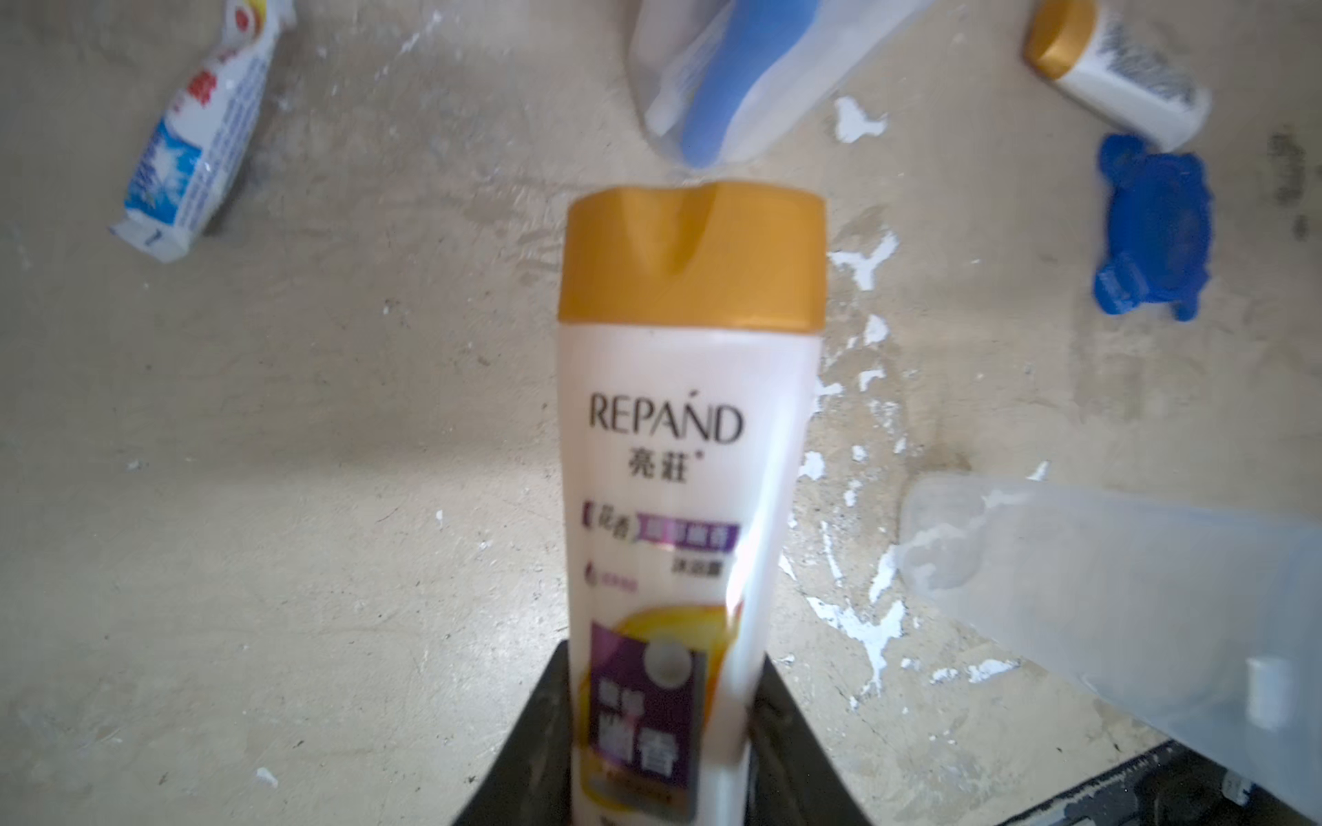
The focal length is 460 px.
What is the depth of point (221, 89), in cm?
14.5
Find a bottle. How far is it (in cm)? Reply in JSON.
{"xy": [692, 400], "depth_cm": 6.0}
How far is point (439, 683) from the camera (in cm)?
18.4
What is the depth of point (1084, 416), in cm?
28.7
